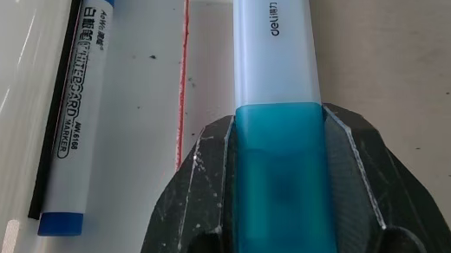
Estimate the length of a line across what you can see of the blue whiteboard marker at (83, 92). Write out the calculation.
Actual size ~ 1.3 cm
Edges: (65, 89), (100, 96)
Size in the image = sqrt((100 - 65)**2 + (96 - 89)**2) = 36 px
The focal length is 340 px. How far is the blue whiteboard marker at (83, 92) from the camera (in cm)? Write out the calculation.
Distance from the camera = focal length * actual size / size in the image = 340 * 1.3 / 36 = 12.3 cm
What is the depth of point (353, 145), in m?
0.075
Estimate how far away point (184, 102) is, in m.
0.135
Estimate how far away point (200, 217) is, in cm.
6.0
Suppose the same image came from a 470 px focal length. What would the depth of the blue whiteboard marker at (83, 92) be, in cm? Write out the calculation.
Distance from the camera = focal length * actual size / size in the image = 470 * 1.3 / 36 = 17.0 cm
